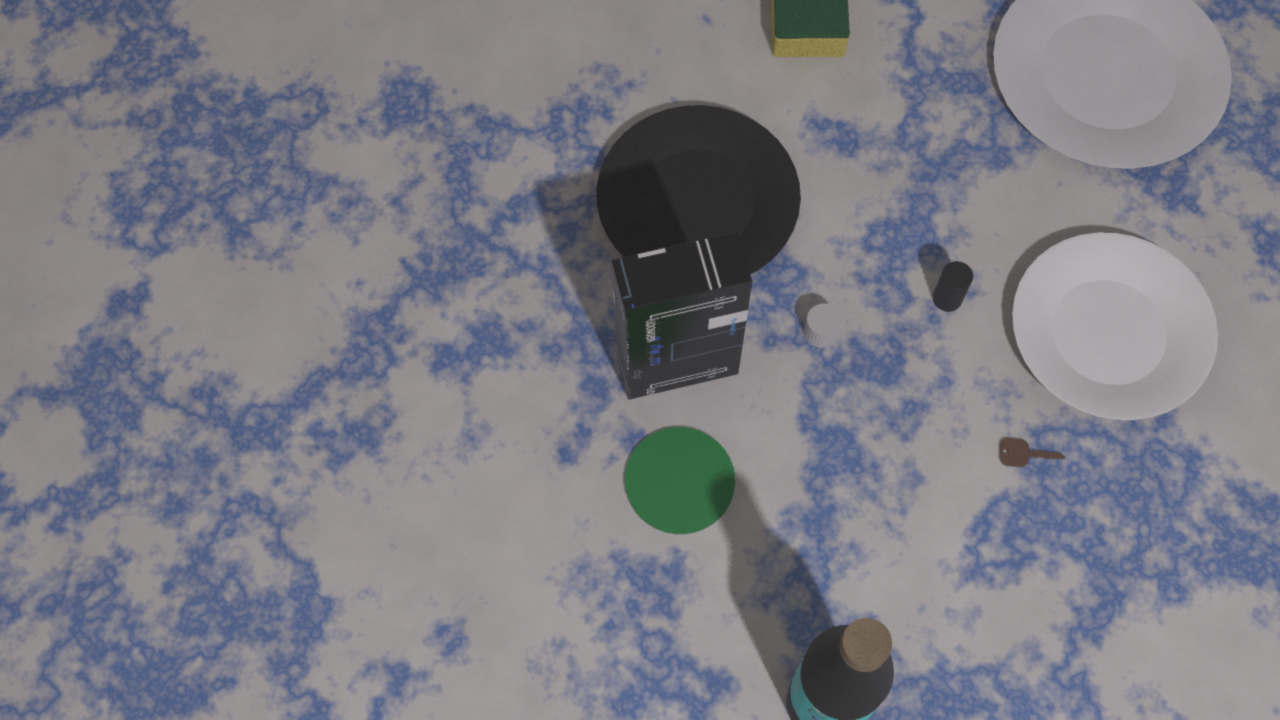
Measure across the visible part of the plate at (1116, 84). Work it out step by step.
Physical size ≈ 20.1 cm
Endpoints: (998, 84), (1230, 84)
Apparent size = 1230 − 998 = 232 px
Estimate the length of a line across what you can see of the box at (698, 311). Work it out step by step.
Physical size ≈ 10.0 cm
Endpoints: (615, 330), (749, 300)
Apparent size = √((749 − 615)² + (330 − 300)²) = 137 px
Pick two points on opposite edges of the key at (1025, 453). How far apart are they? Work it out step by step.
Physical size ≈ 5.1 cm
Endpoints: (999, 451), (1064, 457)
Apparent size = √((1064 − 999)² + (457 − 451)²) = 65 px
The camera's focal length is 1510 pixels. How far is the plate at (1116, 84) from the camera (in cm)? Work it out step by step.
Depth = focal length × physical size / apparent size = 1510 × 20.1 / 232 = 130.8 cm
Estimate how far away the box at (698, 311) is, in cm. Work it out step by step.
Depth = focal length × physical size / apparent size = 1510 × 10.0 / 137 = 110.2 cm
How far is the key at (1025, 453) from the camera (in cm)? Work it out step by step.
Depth = focal length × physical size / apparent size = 1510 × 5.1 / 65 = 118.5 cm
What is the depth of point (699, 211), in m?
1.281
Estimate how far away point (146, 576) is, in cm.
117.2
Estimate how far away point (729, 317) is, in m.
1.113
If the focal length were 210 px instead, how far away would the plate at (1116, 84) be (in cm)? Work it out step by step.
Depth = focal length × physical size / apparent size = 210 × 20.1 / 232 = 18.2 cm
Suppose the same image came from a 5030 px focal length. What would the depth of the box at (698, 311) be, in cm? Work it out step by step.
Depth = focal length × physical size / apparent size = 5030 × 10.0 / 137 = 367.2 cm
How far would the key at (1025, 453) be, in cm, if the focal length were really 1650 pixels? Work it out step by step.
Depth = focal length × physical size / apparent size = 1650 × 5.1 / 65 = 129.5 cm
